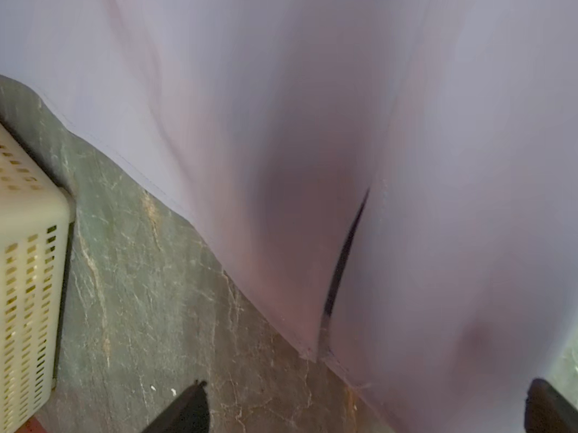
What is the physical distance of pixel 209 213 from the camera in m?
0.243

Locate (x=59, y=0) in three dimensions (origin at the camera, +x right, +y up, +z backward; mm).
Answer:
(-153, 140, -284)

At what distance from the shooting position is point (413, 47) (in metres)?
0.138

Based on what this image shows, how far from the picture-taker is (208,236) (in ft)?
0.818

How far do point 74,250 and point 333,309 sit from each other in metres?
0.274

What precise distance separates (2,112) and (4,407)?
0.839ft

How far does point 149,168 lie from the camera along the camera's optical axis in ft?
0.890

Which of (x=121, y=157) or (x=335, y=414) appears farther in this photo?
(x=121, y=157)

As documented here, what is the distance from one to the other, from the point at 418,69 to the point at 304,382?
0.595 feet

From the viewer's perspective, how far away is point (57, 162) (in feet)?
1.148

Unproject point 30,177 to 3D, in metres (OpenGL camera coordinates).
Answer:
(-0.195, 0.030, -0.337)

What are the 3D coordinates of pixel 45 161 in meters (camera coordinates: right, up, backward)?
(-0.199, 0.045, -0.362)

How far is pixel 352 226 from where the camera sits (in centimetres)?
18.0

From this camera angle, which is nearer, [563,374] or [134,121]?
[563,374]

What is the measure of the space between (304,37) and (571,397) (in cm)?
18.7

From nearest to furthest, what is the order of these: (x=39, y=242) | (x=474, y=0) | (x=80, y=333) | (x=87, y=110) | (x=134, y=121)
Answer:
(x=474, y=0) < (x=134, y=121) < (x=87, y=110) < (x=39, y=242) < (x=80, y=333)

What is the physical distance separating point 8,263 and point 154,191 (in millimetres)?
127

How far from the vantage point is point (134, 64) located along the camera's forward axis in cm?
25.1

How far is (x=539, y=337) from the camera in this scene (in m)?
0.134

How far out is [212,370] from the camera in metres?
0.290

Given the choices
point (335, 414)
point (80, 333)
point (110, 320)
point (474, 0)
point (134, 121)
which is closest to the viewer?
point (474, 0)

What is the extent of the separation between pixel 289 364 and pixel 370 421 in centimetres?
5.8
